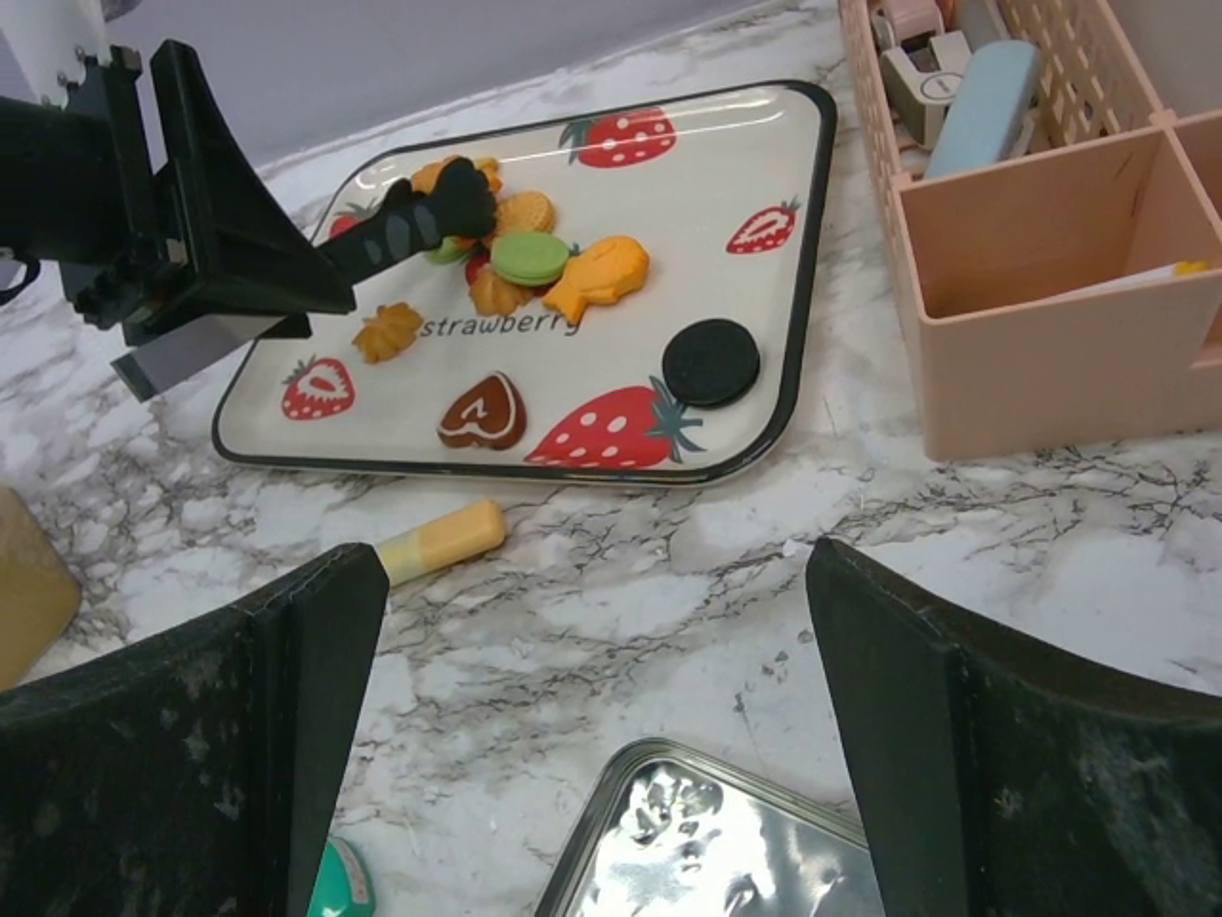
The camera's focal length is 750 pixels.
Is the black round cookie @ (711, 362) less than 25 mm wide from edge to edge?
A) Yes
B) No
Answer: B) No
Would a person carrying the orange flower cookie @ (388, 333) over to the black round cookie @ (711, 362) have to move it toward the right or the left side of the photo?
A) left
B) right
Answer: B) right
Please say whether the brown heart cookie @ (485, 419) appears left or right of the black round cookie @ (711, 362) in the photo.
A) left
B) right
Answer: A) left
